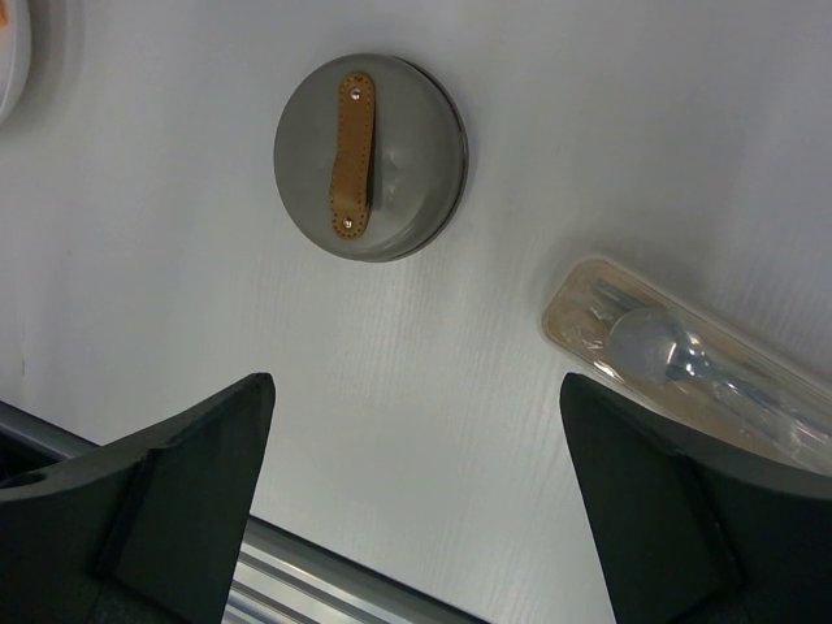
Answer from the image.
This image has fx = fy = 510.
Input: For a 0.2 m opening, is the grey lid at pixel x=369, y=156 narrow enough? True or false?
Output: true
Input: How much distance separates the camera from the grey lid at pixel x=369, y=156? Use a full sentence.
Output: Measured from the camera, the grey lid at pixel x=369, y=156 is 26 cm away.
